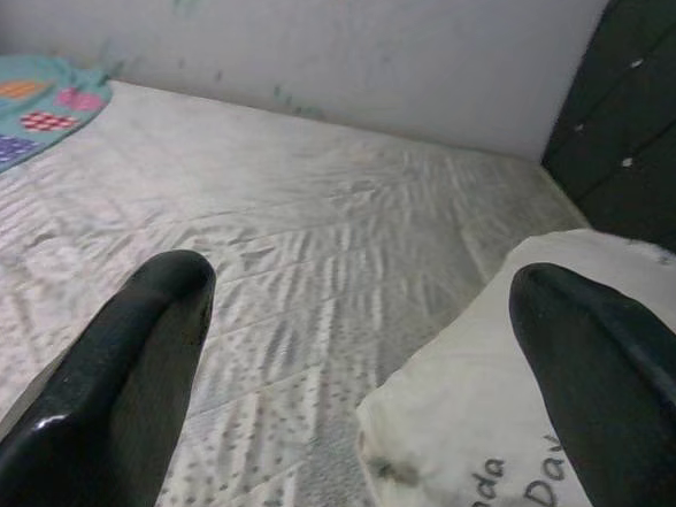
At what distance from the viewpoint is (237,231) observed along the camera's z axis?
0.793 m

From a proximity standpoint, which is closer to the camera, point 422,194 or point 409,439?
point 409,439

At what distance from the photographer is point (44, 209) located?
2.472 ft

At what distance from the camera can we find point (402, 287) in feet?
2.443

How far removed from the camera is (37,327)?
1.784 feet

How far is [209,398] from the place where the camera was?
0.502 metres

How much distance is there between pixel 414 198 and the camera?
1.040 m

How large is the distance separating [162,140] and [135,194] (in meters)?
0.271

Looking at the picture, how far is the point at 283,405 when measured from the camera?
0.512m

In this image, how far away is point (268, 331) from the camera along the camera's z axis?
0.605 meters

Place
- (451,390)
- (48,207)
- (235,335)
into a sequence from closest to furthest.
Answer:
(451,390)
(235,335)
(48,207)

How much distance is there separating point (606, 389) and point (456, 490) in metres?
0.363

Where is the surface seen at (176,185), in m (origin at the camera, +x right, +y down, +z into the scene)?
(-0.309, -0.130, 0.897)

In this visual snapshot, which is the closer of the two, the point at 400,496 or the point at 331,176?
the point at 400,496

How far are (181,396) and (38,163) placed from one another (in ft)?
3.206

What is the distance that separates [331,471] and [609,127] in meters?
1.006

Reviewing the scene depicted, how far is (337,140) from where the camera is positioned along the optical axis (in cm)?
126.7

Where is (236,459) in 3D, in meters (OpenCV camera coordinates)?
(-0.097, 0.197, 0.449)

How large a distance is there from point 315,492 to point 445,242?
1.873 feet

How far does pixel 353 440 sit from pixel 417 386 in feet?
0.323

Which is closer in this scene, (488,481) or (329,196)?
(488,481)

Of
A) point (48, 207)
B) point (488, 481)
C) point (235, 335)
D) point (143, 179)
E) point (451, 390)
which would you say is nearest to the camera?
point (488, 481)

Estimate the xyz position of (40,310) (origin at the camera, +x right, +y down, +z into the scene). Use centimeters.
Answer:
(-36.1, 7.0, 56.7)
